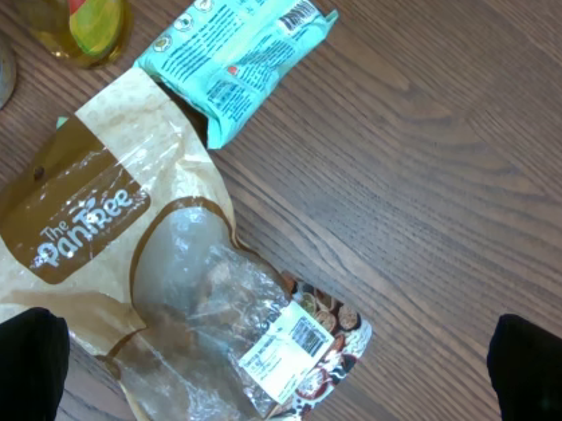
**How far is the teal packet seen at column 238, row 39 from where the picture was taken?
(A) 27.4 centimetres (B) 50.1 centimetres**
(A) 27.4 centimetres

**Let's figure out how wide the white barcode label seen at column 291, row 341 is.
(A) 20.4 centimetres (B) 10.0 centimetres (C) 4.9 centimetres (D) 2.4 centimetres**
(C) 4.9 centimetres

**Give me the direct distance from the teal packet seen at column 238, row 39 to the white barcode label seen at column 291, row 341.
(A) 71.5 centimetres (B) 139.8 centimetres (C) 18.7 centimetres (D) 36.5 centimetres**
(C) 18.7 centimetres

**Depth estimate for the white barcode label seen at column 291, row 341, please.
(A) 43.9 centimetres (B) 25.4 centimetres**
(B) 25.4 centimetres

